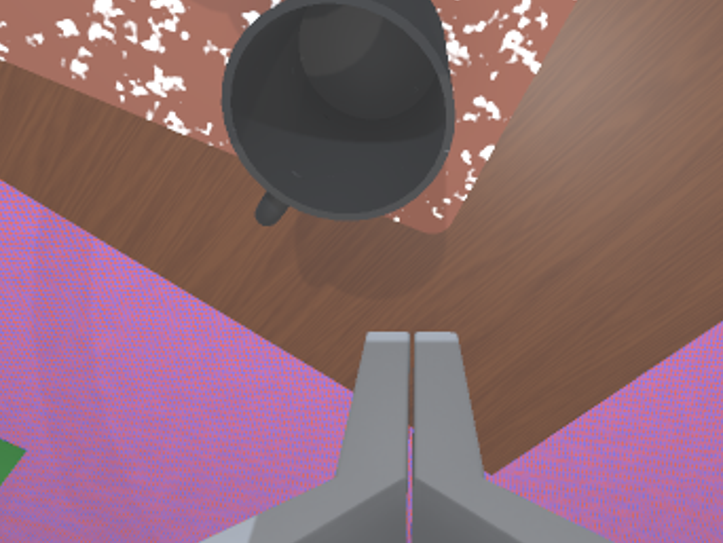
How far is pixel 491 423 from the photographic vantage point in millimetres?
416

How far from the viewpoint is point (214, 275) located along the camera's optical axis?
36.4 centimetres

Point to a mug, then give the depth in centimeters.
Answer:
[341, 98], 28.4 centimeters

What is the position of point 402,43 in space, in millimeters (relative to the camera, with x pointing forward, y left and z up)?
(264, -23, 115)

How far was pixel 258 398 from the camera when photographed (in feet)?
5.554

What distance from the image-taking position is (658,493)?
1.778m

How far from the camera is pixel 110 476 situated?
77.49 inches

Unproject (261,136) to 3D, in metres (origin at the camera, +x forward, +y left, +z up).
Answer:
(0.206, 0.035, 0.051)

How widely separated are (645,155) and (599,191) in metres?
0.032

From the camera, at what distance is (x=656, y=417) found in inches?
62.25

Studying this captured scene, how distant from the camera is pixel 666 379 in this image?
1.493m

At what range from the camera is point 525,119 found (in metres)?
0.282
